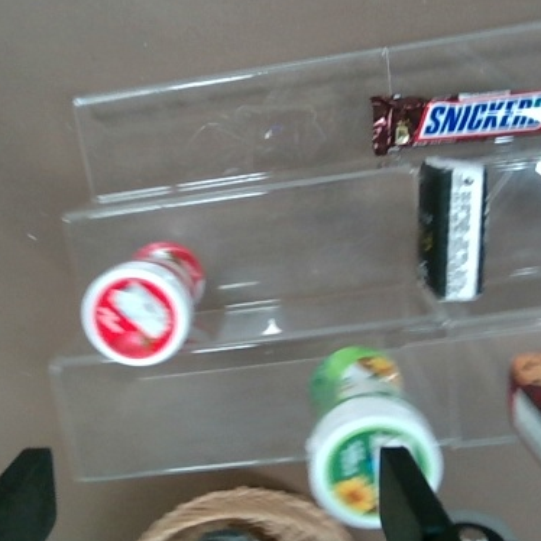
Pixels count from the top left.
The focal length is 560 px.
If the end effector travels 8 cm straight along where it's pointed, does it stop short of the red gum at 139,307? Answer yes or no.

yes

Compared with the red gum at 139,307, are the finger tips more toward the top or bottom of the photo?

bottom

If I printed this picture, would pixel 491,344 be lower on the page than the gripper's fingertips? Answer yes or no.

no

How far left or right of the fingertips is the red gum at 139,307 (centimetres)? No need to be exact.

left: 5

